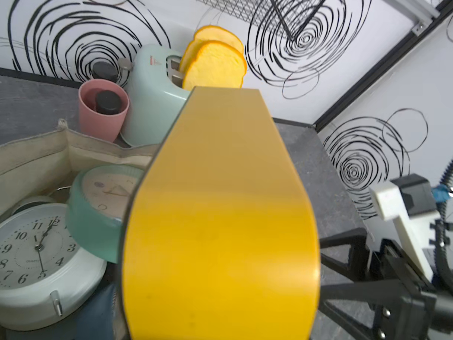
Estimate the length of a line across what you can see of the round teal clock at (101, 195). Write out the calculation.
True size ≈ 8.4 cm
Opposite edges: (86, 250), (111, 164)
Size in pixels = √((111 - 86)² + (250 - 164)²) = 90 px
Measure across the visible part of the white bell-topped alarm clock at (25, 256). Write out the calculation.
True size ≈ 10.8 cm
Opposite edges: (1, 223), (67, 315)
Size in pixels = √((67 - 1)² + (315 - 223)²) = 113 px
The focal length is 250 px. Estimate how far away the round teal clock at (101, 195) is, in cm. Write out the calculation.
Distance from the camera = focal length · true size / size in pixels = 250 · 8.4 / 90 = 23.3 cm
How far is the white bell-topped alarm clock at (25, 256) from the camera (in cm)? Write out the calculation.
Distance from the camera = focal length · true size / size in pixels = 250 · 10.8 / 113 = 23.9 cm
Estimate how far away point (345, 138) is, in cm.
89.2
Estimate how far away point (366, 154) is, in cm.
82.6
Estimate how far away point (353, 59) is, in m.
0.748
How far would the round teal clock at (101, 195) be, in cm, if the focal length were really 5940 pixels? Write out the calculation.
Distance from the camera = focal length · true size / size in pixels = 5940 · 8.4 / 90 = 554.4 cm
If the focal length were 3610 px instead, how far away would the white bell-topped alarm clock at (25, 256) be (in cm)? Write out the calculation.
Distance from the camera = focal length · true size / size in pixels = 3610 · 10.8 / 113 = 345.0 cm
